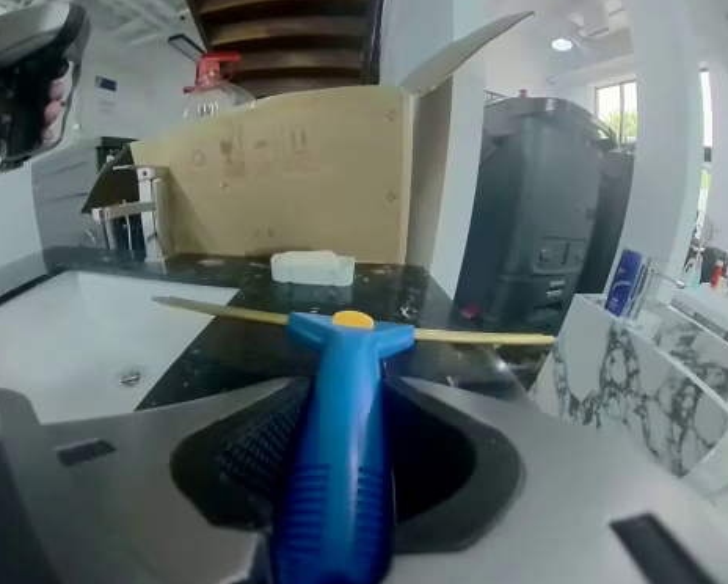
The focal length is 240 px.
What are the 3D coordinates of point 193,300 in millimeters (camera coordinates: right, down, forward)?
(-218, 17, 262)

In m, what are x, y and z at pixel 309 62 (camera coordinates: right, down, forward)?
(-0.399, -1.777, 1.294)

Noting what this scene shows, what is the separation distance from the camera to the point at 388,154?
32.0 centimetres

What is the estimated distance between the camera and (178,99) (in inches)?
67.82

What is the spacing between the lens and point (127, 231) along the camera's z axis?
509 mm

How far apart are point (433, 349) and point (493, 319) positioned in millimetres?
755

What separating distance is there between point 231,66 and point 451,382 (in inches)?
30.17

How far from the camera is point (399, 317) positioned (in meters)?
0.27

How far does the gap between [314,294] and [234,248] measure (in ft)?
0.72

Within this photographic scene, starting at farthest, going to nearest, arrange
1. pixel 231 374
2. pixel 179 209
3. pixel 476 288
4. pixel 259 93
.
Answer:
pixel 259 93, pixel 476 288, pixel 179 209, pixel 231 374

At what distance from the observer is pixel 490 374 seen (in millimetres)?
187

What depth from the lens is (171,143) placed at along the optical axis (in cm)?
28.4

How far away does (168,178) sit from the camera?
0.32 m

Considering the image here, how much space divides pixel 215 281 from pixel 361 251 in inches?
9.73

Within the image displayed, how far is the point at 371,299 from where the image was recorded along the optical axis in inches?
12.07

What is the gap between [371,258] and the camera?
42.7 centimetres

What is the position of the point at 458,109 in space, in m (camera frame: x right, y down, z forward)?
(0.253, -0.456, 0.476)

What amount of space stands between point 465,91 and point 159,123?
3231 millimetres

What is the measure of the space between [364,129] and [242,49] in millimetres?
2062

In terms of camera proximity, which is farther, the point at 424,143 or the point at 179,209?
the point at 424,143

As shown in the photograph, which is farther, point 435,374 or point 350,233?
point 350,233

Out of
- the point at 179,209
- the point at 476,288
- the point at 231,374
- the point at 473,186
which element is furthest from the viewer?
the point at 476,288

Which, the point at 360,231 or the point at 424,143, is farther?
the point at 424,143
